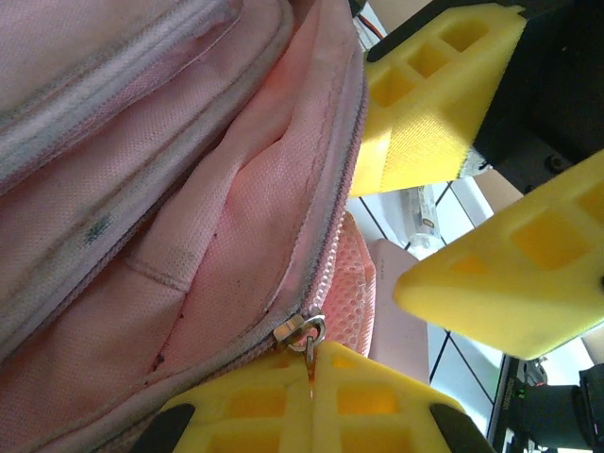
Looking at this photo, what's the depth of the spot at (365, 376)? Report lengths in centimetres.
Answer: That's 7.4 cm.
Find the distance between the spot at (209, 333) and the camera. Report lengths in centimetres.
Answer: Estimated at 8.4 cm.
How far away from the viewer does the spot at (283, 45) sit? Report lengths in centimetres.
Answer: Its depth is about 11.1 cm.
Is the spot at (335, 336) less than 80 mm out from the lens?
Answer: no
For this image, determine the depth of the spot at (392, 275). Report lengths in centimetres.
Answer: It's about 31.9 cm away.
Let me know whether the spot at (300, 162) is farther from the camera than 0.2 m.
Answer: no
